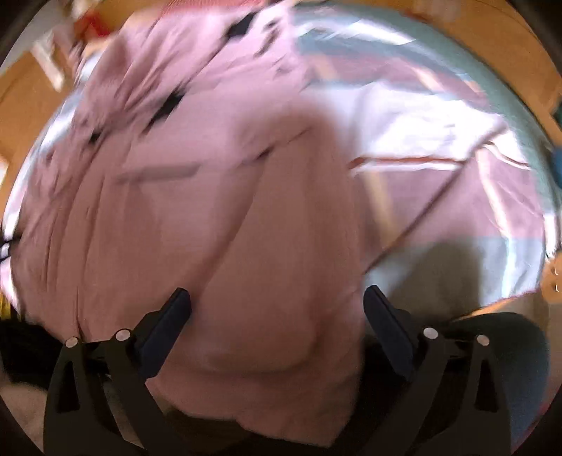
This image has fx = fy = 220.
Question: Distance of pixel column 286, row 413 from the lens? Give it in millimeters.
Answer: Maybe 80 mm.

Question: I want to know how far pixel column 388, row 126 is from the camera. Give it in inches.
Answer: Around 7.2 in.

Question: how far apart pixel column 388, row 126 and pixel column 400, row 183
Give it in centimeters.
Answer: About 6.8 cm.

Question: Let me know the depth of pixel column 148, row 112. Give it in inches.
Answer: About 9.3 in.

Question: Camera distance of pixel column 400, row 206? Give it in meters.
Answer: That's 0.159 m.

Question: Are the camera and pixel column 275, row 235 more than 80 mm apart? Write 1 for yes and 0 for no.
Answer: 1

